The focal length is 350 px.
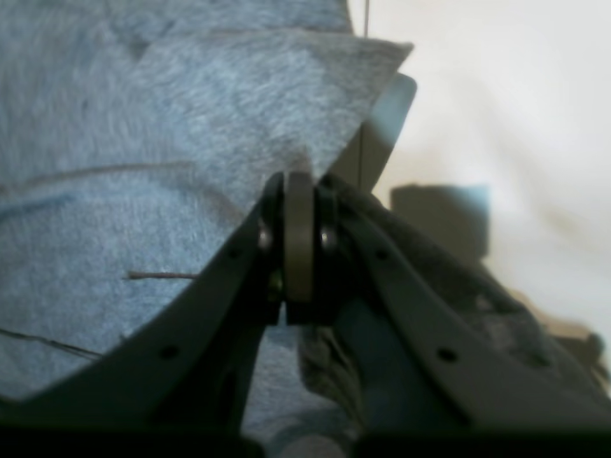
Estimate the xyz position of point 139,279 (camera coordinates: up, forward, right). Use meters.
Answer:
(-0.030, 0.208, -0.099)

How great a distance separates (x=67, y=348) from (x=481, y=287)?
26.5 centimetres

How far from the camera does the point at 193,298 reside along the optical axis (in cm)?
7.0

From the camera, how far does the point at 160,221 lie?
194mm

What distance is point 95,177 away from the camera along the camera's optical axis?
20.0 centimetres

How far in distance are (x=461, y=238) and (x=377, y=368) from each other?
10.0 centimetres

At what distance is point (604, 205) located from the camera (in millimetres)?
135

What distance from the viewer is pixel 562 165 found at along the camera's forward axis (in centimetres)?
13.7

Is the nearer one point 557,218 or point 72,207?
point 557,218

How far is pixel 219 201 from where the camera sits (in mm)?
175

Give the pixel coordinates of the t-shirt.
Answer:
(90,191)

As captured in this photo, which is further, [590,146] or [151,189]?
[151,189]

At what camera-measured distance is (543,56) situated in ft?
0.429

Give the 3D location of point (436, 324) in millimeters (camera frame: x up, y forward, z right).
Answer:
(-18, 64, 24)

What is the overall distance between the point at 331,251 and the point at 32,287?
25.0 centimetres

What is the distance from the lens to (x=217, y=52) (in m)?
0.154

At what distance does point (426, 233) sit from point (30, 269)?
258mm
